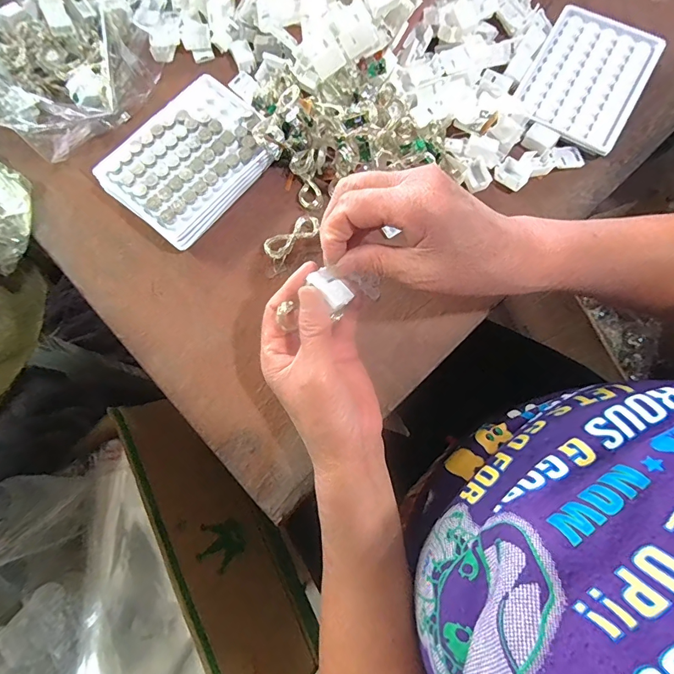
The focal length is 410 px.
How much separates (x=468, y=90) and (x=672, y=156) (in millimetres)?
1157

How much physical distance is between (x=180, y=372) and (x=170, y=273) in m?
0.09

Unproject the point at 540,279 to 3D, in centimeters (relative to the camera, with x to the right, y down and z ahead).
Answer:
(12.0, -3.4, 24.2)

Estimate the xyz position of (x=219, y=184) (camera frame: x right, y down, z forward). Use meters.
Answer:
(-0.096, -0.124, 0.337)

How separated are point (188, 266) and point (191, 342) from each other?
0.218 ft

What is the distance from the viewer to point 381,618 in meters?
0.26

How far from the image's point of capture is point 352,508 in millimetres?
261

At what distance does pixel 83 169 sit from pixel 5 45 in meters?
0.13

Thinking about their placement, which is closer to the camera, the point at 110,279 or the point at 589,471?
the point at 589,471

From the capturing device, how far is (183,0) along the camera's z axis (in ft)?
1.26

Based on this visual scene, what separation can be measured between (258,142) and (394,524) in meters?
0.31

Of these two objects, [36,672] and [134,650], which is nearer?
[36,672]

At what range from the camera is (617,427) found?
23.9 centimetres

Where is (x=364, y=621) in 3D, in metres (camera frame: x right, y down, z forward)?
(0.017, 0.175, 0.253)

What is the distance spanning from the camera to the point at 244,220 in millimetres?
357

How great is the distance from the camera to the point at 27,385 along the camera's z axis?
693 mm

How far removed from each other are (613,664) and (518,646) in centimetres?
3.4

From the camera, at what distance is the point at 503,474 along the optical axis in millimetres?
264

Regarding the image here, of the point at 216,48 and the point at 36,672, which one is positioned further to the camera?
the point at 36,672

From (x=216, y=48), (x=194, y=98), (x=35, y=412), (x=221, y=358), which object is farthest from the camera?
(x=35, y=412)

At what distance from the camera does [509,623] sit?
0.18 m

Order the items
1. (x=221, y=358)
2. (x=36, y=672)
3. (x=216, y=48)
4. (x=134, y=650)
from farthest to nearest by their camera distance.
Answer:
1. (x=134, y=650)
2. (x=36, y=672)
3. (x=216, y=48)
4. (x=221, y=358)

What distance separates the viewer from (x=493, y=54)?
14.86 inches
